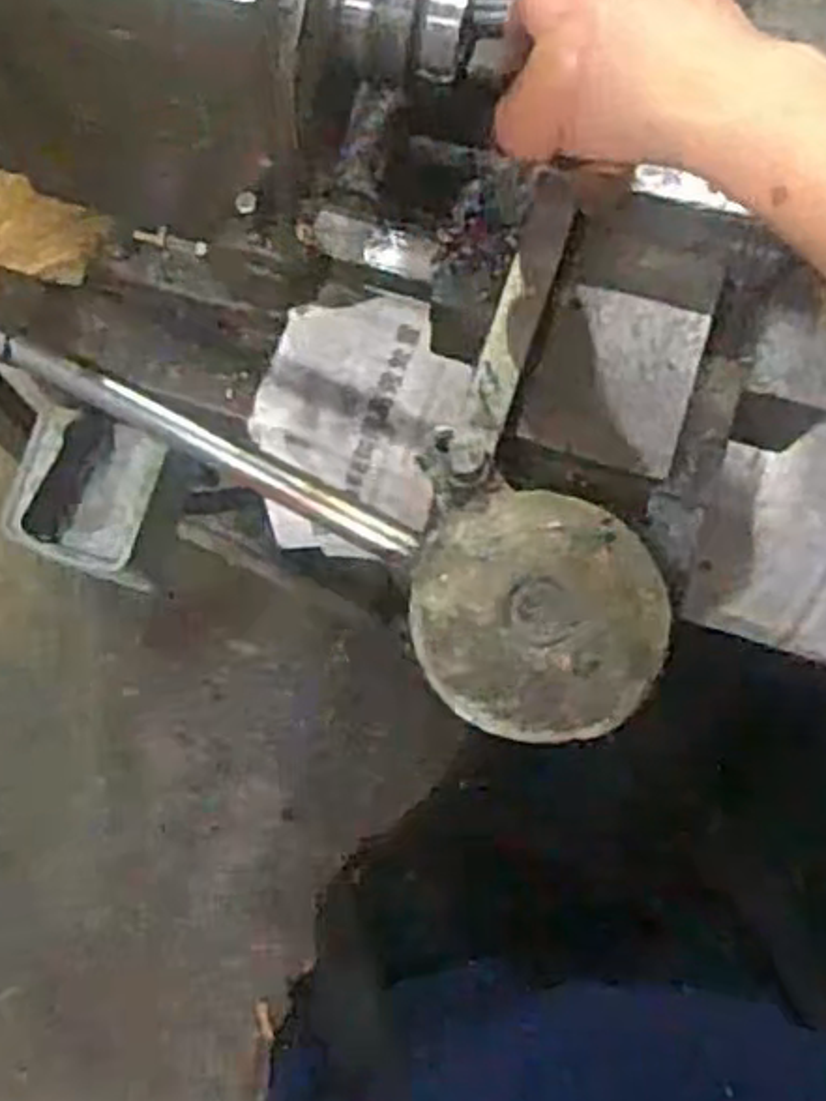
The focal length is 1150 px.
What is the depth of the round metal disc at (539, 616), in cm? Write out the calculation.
Edges: (408, 616), (672, 616)
True size ≈ 10.7 cm
Size in the image = 672 − 408 = 264 px
Depth = focal length × true size ÷ size in the image = 1150 × 10.7 ÷ 264 = 46.6 cm
